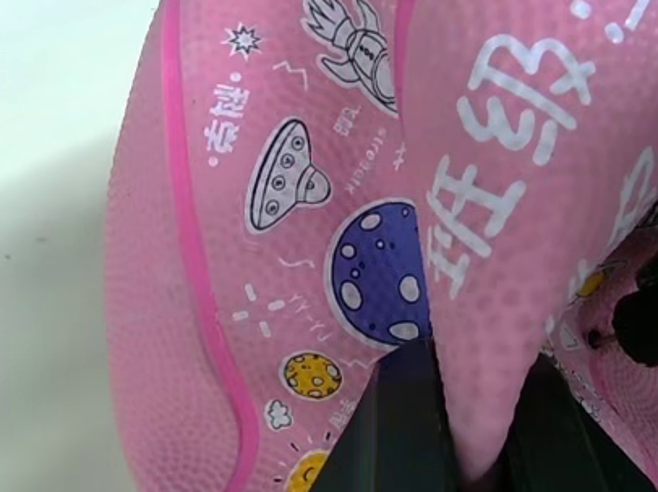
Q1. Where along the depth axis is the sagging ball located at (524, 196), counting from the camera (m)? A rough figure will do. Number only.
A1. 0.06

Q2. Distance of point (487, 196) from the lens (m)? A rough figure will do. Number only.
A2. 0.06

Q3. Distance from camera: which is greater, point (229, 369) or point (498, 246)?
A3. point (229, 369)

